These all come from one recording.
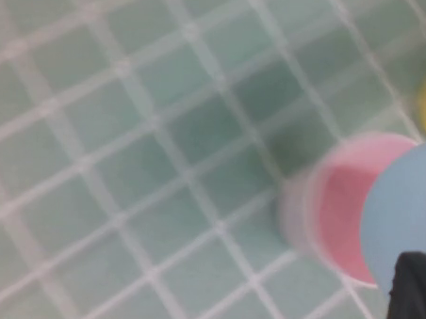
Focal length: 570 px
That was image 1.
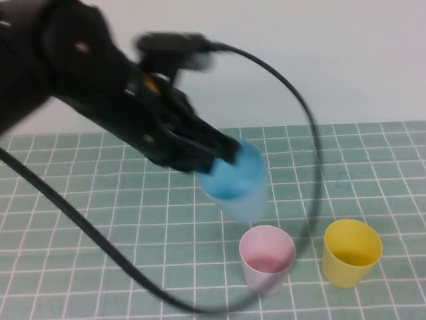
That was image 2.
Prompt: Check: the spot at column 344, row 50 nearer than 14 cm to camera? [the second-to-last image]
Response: no

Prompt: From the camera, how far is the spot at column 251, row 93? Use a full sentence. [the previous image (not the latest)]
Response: From the lens, the spot at column 251, row 93 is about 31.4 cm away.

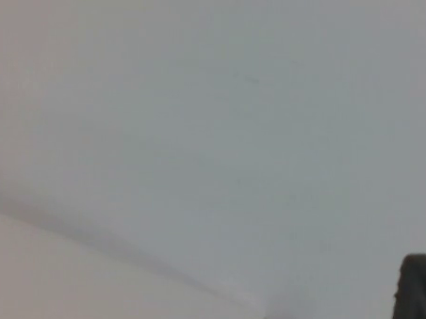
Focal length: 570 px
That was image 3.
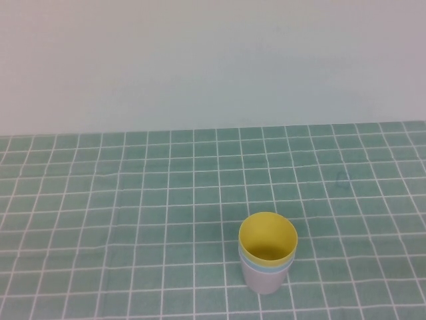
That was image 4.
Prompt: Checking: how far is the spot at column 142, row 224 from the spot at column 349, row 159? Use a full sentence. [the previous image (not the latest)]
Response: The spot at column 142, row 224 and the spot at column 349, row 159 are 25.5 cm apart.

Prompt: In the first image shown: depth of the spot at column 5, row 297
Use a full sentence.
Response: The spot at column 5, row 297 is at a depth of 28.9 cm.

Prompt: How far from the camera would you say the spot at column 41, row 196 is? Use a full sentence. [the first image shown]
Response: The distance from the camera to the spot at column 41, row 196 is 29.7 cm.

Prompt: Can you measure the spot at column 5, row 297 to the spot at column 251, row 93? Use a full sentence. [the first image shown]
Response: The straight-line distance between the spot at column 5, row 297 and the spot at column 251, row 93 is 16.3 cm.

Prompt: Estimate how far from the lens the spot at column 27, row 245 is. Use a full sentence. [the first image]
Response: The camera is separated from the spot at column 27, row 245 by 29.3 cm.

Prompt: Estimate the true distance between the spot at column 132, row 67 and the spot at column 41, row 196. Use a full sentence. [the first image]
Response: The spot at column 41, row 196 lies at a distance from the spot at column 132, row 67 of about 8.3 cm.

